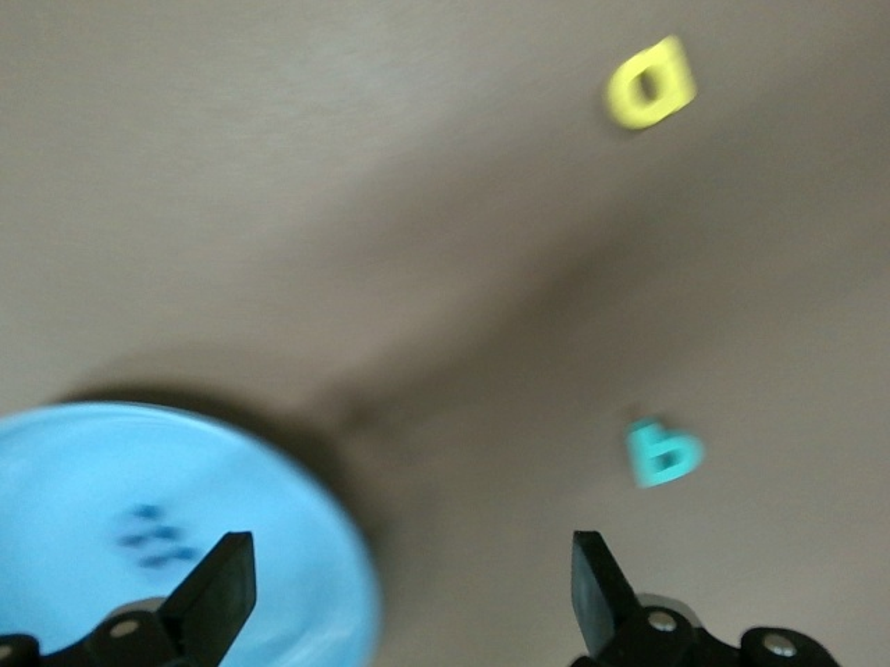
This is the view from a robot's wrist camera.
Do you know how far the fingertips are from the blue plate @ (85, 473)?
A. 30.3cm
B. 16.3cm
B
